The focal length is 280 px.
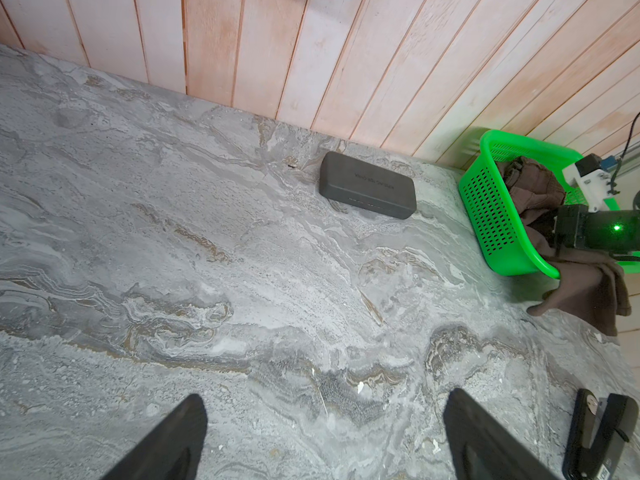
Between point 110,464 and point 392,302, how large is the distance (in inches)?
13.23

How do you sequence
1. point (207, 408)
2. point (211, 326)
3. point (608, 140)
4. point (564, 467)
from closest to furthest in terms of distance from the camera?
point (207, 408), point (211, 326), point (564, 467), point (608, 140)

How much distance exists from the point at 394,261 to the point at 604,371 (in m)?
0.47

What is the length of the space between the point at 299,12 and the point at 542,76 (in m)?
0.41

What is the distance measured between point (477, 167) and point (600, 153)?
385mm

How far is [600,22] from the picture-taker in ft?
1.30

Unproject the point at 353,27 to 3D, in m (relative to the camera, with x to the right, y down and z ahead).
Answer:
(0.045, -0.263, 0.375)

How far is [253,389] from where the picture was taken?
0.942 feet

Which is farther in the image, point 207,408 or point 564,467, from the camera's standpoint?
point 564,467

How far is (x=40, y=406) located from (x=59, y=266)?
116mm

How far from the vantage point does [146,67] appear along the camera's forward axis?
0.39 metres

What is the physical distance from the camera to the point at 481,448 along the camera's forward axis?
70mm

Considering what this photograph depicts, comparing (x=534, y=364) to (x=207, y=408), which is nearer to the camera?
(x=207, y=408)

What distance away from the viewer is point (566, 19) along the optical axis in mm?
388

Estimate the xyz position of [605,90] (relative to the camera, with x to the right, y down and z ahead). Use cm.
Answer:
(50.4, -24.7, 48.8)

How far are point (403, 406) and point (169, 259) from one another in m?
0.32

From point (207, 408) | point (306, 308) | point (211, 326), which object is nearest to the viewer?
point (207, 408)

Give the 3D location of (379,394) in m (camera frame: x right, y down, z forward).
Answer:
(0.073, 0.177, 0.332)

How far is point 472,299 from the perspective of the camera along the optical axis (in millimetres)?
451

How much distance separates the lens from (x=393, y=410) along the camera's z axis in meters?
0.33

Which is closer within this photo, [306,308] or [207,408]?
[207,408]

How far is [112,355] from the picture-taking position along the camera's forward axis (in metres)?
0.26

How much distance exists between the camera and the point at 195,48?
380 millimetres
